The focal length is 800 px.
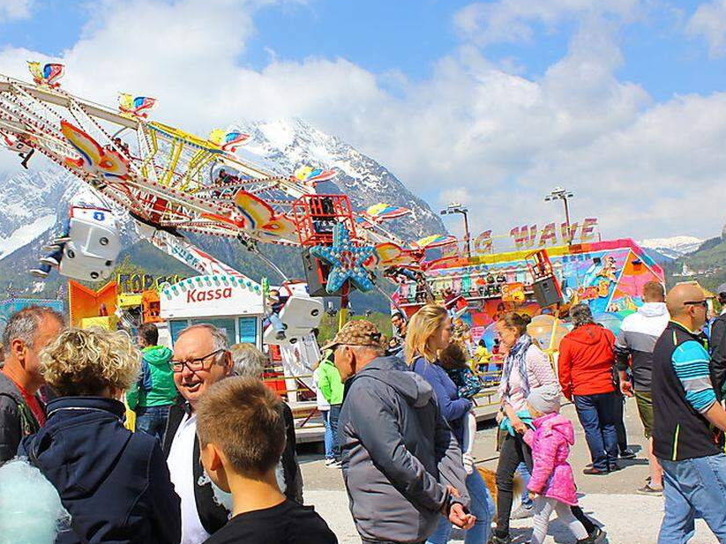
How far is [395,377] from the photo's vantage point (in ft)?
11.8

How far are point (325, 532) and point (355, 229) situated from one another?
43.2 feet

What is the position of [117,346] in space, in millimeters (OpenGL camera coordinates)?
(-857, -262, -2753)

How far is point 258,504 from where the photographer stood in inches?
86.5

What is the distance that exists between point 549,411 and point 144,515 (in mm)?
4008

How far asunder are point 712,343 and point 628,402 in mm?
10252

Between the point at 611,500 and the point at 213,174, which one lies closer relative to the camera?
the point at 611,500

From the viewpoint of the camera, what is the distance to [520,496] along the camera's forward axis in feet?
20.2

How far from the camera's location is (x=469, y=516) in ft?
12.2

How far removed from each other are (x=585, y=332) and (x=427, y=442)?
5465mm

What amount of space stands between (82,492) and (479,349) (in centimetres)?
2004

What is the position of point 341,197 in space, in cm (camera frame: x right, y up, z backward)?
(-40, 140, -1498)

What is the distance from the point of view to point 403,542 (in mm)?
3545

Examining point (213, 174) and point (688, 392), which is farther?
point (213, 174)

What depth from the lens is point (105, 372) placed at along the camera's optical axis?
2662 millimetres

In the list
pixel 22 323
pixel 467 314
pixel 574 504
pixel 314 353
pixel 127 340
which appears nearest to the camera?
pixel 127 340

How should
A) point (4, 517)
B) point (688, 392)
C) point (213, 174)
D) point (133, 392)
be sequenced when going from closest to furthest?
point (4, 517), point (688, 392), point (133, 392), point (213, 174)

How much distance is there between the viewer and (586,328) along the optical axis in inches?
352

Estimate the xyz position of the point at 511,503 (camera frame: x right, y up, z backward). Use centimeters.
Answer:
(110, -174, -606)

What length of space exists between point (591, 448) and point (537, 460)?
332 cm

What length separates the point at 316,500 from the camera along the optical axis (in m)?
7.79

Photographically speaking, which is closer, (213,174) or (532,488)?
(532,488)

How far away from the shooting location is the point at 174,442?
333 centimetres
